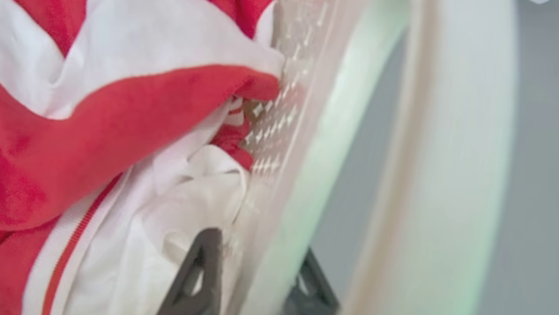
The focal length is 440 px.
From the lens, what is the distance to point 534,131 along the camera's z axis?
380 mm

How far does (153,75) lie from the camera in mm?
175

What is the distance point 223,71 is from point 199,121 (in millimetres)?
23

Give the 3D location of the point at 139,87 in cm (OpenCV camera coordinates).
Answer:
(-5.6, -2.8, 17.3)

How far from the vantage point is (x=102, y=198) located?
0.555 ft

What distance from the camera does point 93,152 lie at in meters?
0.167

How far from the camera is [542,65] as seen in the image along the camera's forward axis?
1.282 ft

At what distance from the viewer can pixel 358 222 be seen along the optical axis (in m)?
0.337

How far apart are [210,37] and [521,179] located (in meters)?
0.302

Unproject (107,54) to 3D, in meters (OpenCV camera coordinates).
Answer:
(-0.068, -0.041, 0.172)

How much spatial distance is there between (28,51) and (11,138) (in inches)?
1.43

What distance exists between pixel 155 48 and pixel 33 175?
6.9cm

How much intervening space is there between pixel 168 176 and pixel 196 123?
2.5 centimetres

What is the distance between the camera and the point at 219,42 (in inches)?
7.24

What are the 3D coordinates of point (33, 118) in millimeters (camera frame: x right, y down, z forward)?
(-99, -16, 171)

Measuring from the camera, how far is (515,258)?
1.182 ft

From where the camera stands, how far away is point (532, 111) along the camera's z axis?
0.383 m
